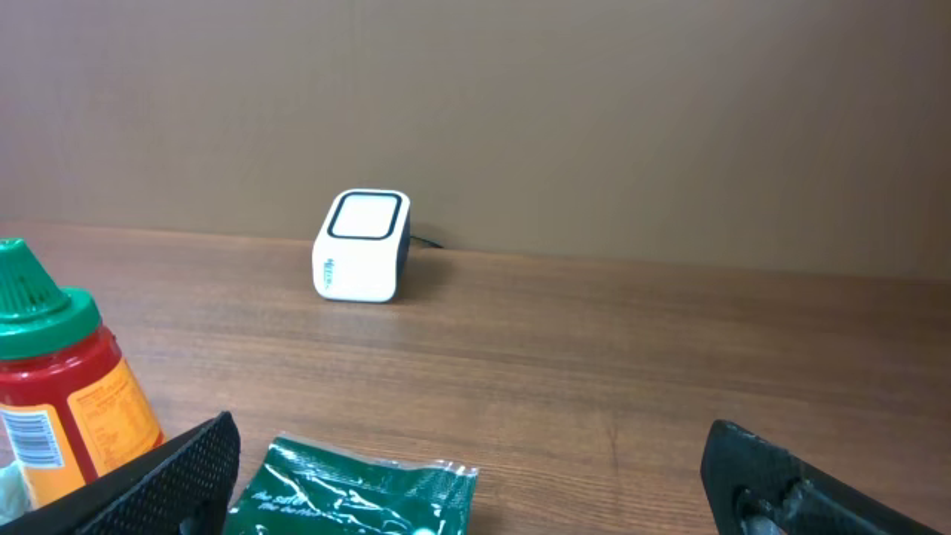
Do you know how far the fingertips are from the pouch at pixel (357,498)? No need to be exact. About 21 centimeters straight-line.
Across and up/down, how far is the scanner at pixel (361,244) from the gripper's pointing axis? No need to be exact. Move the gripper 12 centimeters to the left and 12 centimeters down.
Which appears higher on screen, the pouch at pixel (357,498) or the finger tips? In the frame, the finger tips appear higher than the pouch at pixel (357,498).
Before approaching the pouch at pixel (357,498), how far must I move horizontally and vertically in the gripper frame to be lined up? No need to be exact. The sideways and vertical offset from the gripper's axis to the pouch at pixel (357,498) is 6 centimeters to the left and 16 centimeters down.
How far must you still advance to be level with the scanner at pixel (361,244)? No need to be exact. Estimated 39 centimeters.
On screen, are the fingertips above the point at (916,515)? Yes.
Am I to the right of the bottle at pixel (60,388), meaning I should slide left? yes
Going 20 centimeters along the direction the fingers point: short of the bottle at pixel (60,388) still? no
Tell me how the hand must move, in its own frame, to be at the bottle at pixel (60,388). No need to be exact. The TCP reaches the bottle at pixel (60,388) after a tool-frame translation of 17 centimeters to the left, 6 centimeters down and 8 centimeters forward.
